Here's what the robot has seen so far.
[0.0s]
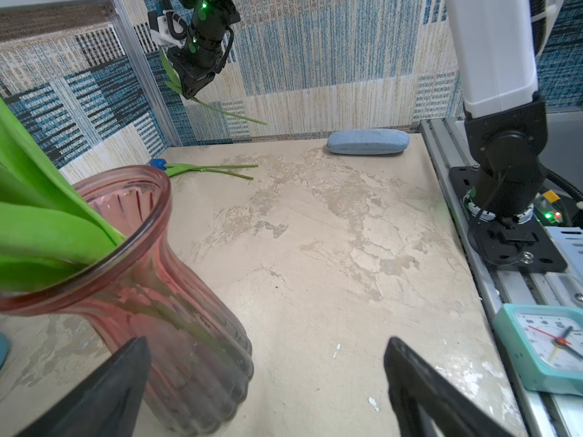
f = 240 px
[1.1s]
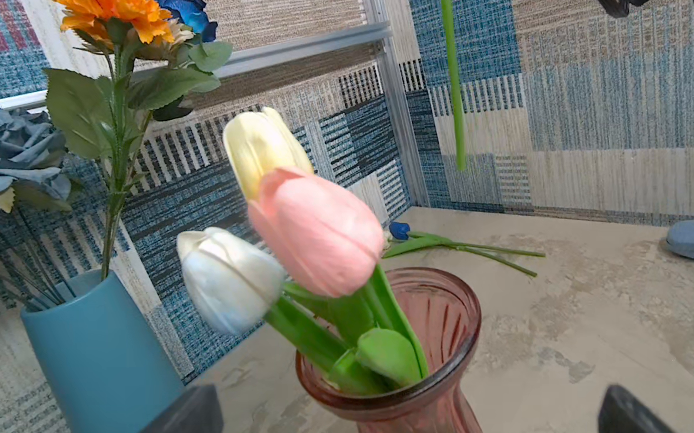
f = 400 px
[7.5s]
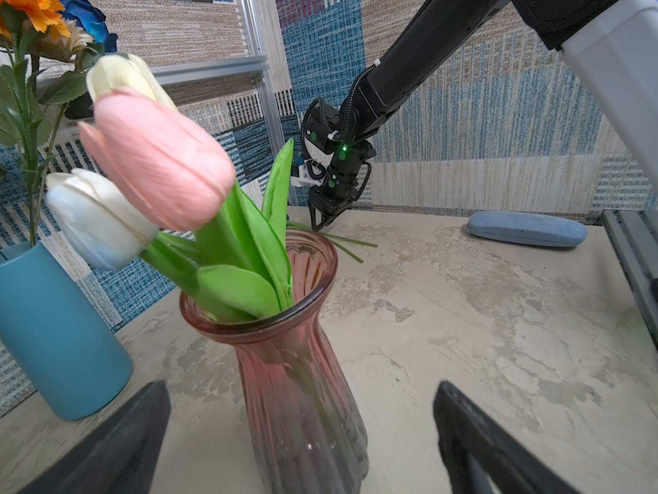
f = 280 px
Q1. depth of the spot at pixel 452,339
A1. 0.379 metres

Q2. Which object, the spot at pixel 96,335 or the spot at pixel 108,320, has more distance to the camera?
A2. the spot at pixel 108,320

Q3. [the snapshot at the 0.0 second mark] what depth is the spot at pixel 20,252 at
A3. 0.076 metres

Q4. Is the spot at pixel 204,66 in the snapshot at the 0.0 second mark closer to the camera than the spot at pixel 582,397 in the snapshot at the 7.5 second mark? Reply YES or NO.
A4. NO

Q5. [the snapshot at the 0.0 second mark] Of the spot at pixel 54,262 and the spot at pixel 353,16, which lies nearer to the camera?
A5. the spot at pixel 54,262

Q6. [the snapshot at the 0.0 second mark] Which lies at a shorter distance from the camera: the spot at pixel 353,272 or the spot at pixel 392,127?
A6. the spot at pixel 353,272

